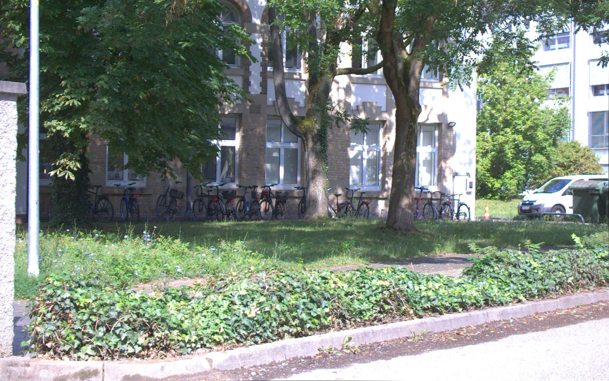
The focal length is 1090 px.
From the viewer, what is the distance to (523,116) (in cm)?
5120

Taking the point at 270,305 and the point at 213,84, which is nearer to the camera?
the point at 270,305

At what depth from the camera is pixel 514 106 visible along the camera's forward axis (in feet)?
171

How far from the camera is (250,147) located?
111ft

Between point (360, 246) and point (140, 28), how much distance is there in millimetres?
5411

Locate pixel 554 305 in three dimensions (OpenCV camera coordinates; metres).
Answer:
(2.66, 1.25, 11.48)

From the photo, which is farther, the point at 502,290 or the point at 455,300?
the point at 502,290

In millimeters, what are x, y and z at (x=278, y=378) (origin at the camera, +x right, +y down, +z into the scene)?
(-170, 1323, 7545)

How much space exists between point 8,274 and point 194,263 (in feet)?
22.0

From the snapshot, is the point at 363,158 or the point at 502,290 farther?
the point at 363,158

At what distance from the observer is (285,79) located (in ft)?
111

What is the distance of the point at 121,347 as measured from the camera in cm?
739

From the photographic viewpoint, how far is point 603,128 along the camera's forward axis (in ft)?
211

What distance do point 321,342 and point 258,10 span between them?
25.9m

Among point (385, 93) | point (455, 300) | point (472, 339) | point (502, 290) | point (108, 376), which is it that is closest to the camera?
point (108, 376)

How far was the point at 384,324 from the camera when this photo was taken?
931 cm

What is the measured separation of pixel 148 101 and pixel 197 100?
64.9 inches

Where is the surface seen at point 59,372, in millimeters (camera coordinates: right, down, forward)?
(-1610, 1223, 7203)

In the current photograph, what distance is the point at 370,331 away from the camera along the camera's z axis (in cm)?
889

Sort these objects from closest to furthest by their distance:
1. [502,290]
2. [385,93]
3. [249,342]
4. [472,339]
[249,342]
[472,339]
[502,290]
[385,93]

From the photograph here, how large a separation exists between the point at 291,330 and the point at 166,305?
46.9 inches

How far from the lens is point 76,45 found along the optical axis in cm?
1783

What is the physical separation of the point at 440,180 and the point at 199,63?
60.4 ft
